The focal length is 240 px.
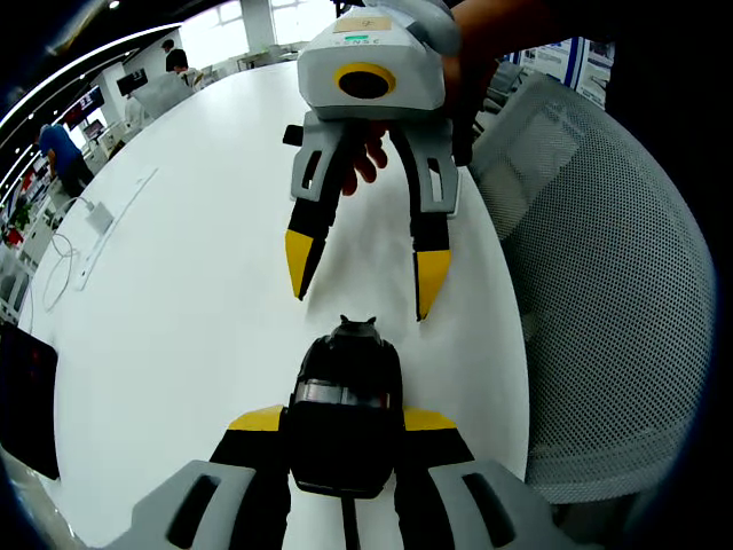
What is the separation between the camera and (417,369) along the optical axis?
0.544ft

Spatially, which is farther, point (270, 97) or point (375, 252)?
point (270, 97)

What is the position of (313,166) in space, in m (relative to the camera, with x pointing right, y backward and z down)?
(-0.026, -0.148, -0.082)

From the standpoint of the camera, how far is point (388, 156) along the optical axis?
0.296 meters

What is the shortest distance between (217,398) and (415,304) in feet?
0.572

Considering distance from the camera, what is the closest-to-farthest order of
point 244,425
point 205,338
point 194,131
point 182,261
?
1. point 244,425
2. point 205,338
3. point 182,261
4. point 194,131

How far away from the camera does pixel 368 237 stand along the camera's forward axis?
22.4cm

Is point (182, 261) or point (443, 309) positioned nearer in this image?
point (443, 309)

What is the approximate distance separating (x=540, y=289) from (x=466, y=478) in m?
0.217

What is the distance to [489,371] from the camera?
161mm

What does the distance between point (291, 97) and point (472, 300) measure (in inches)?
24.95

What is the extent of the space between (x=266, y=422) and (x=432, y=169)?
15.9 cm

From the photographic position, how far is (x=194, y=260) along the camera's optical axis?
0.716 ft

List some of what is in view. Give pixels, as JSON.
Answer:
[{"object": "mesh chair", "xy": [607, 288]}]

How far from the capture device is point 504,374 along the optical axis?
15.9cm

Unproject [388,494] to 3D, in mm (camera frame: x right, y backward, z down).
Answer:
(25, -121, 139)

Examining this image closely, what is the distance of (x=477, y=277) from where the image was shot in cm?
20.1

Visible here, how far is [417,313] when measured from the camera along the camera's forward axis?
0.541 feet
